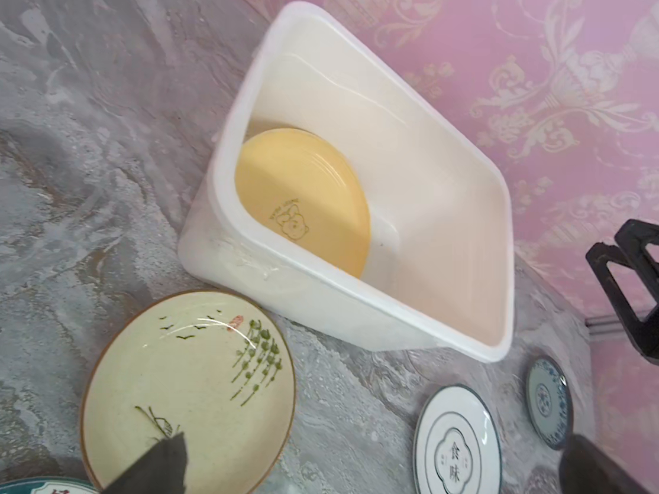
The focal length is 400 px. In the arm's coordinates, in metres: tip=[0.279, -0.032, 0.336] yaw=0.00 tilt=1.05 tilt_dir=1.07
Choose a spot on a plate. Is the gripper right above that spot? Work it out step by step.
Plate: pixel (193, 371)
Going straight down, the gripper lands at: (109, 428)
Offset right in the picture ≈ 0.060 m
Offset up in the picture ≈ 0.044 m
Picture right, in the arm's axes = (cos(yaw), sin(yaw)) = (cos(0.00), sin(0.00)) = (1.000, 0.000)
Picture up, in the arm's axes = (-sin(yaw), cos(yaw)) = (0.000, 1.000)
Move = offset right × picture right + offset up × picture up = 0.060 × (1.000, 0.000) + 0.044 × (0.000, 1.000) = (0.060, 0.044) m
Target = tip + move = (0.279, -0.032) + (0.060, 0.044) = (0.339, 0.012) m
Distance to move = √(0.060² + 0.044²) = 0.074 m
Lined up (within 0.02 m)? 0.074 ≥ 0.02, so no
